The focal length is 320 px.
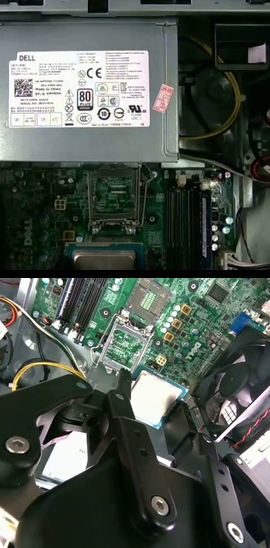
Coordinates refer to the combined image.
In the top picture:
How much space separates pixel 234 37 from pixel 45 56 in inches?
4.20

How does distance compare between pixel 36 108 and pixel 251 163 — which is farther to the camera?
pixel 251 163

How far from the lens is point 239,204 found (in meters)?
0.340

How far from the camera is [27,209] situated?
0.301 metres

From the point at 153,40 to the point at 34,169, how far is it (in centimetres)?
18.6

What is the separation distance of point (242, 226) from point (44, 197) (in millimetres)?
196

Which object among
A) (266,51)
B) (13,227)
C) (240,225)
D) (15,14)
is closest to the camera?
(15,14)

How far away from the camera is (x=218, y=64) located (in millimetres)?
188

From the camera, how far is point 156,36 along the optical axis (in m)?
0.182

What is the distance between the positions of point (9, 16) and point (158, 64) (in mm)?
86

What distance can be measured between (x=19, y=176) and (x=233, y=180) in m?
0.214

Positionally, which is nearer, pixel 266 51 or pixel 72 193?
pixel 266 51

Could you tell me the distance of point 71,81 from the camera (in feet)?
0.570

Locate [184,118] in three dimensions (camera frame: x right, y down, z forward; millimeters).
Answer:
(49, -17, 340)

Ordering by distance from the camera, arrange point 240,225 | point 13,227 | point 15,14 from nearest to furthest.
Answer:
1. point 15,14
2. point 13,227
3. point 240,225

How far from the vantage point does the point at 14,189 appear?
0.298m

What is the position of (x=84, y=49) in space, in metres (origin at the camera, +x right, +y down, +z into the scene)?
(-0.028, -0.047, 0.176)

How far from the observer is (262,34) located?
192 millimetres

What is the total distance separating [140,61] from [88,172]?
0.525 ft

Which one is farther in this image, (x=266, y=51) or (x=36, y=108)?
(x=266, y=51)

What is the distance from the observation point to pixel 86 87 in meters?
0.175

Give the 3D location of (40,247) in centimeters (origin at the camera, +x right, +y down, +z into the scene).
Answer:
(-9.2, 11.0, 30.0)

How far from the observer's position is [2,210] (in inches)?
9.54
